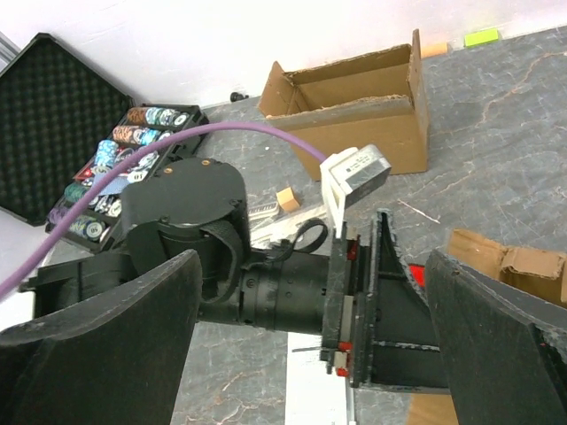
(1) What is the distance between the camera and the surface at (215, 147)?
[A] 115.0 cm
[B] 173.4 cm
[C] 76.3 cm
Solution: [C]
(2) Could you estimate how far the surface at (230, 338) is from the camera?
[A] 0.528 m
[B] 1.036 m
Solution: [A]
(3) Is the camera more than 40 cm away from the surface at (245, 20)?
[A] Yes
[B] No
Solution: [A]
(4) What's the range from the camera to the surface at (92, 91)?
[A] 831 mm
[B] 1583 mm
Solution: [A]
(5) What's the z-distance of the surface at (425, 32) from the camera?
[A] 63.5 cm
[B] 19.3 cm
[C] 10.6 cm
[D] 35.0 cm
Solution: [A]
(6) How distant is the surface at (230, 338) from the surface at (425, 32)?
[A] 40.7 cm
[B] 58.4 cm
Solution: [B]
